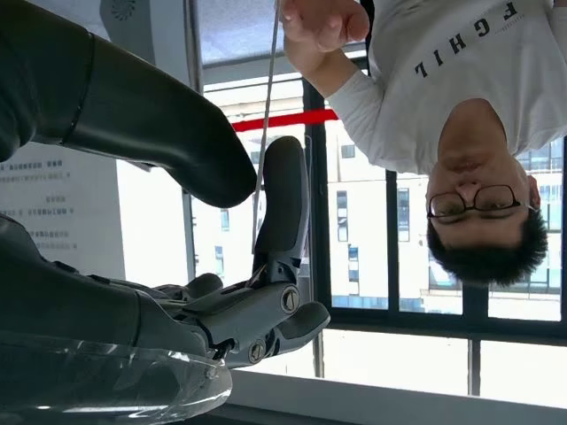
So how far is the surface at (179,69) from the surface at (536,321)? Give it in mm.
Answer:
Approx. 2448 mm
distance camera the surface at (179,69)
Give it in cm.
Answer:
Approx. 131.3 cm
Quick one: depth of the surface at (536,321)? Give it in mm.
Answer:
Approx. 2365 mm
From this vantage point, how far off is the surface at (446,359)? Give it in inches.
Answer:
Approx. 100.7 in
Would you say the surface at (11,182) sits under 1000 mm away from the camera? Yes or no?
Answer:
No
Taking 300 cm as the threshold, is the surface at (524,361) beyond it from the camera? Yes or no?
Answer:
No
